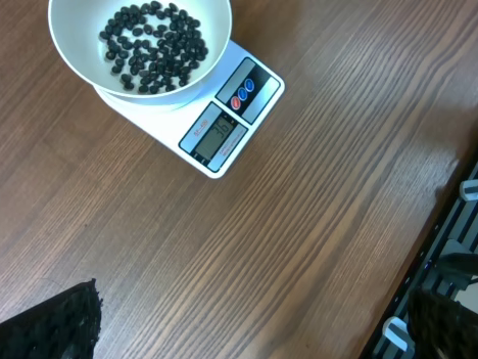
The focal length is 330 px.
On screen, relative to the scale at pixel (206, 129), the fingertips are lower.
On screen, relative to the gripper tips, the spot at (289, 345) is lower.
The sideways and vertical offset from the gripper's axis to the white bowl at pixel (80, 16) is 18.4cm to the left and 7.9cm up.
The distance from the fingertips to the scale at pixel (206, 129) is 31.0cm.
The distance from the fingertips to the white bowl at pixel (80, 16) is 36.4cm.
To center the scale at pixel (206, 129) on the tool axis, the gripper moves 6.3cm to the left and 3.8cm down.
